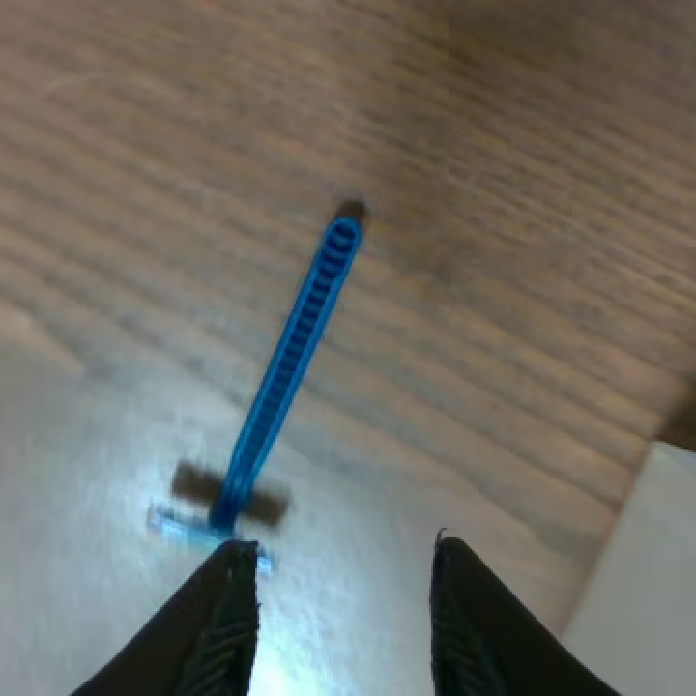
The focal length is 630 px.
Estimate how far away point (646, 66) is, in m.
0.186
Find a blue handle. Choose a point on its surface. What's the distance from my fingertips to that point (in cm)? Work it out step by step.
Where the fingertips would meet: at (323, 571), depth ≈ 9.5 cm
Blue handle: at (345, 234), depth ≈ 19.6 cm
Ahead = object depth − fingertip depth = 19.6 − 9.5 = 10.1 cm
Right of the fingertips ≈ 0.6 cm
Down from the fingertips ≈ -6.9 cm
Total distance = √(ahead² + right² + down²) = √(10.1² + 0.6² + (-6.9)²) = 12.2 cm
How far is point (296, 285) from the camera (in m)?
0.200
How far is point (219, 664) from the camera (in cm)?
8.3
